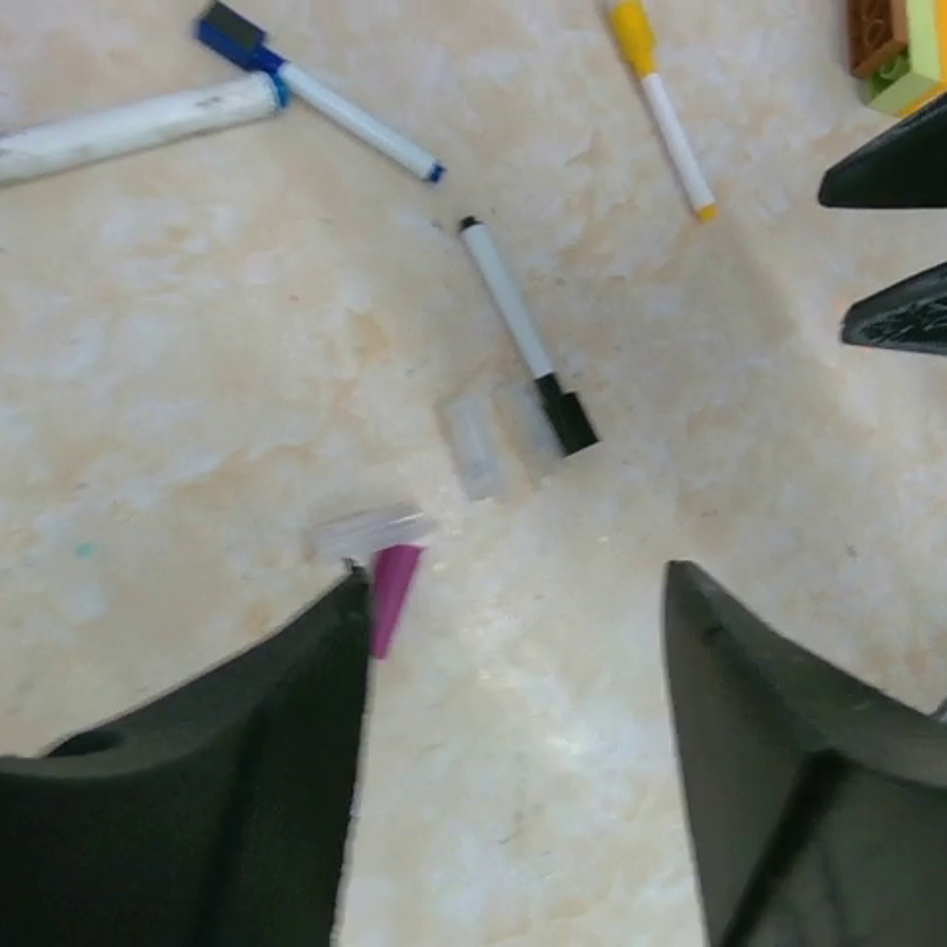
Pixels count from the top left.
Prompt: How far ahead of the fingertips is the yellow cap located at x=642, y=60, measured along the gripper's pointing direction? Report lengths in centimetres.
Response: around 31.6 cm

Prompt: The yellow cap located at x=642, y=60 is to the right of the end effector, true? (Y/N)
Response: Y

